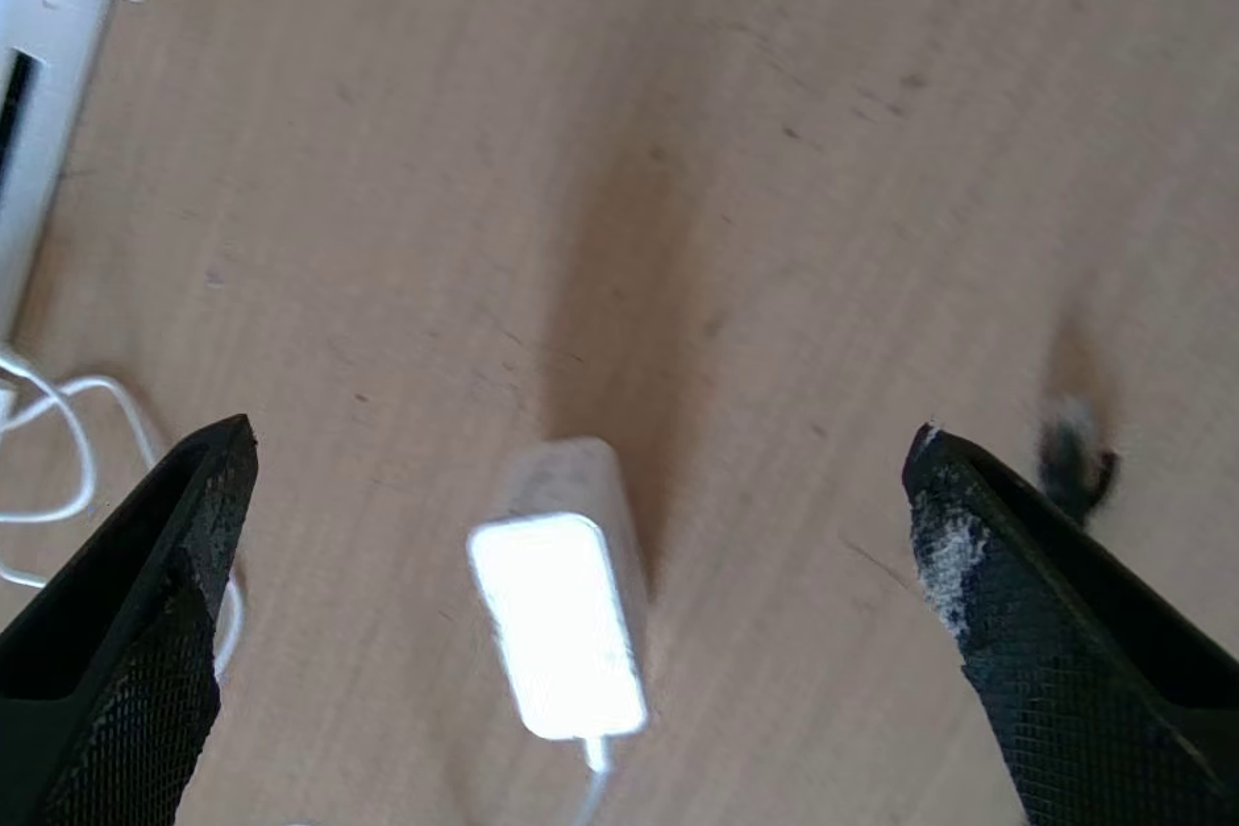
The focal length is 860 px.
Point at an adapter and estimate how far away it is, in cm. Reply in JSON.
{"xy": [553, 551], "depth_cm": 17.9}
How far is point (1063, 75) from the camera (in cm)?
20.2
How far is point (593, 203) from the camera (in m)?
0.234
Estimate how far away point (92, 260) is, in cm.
27.0
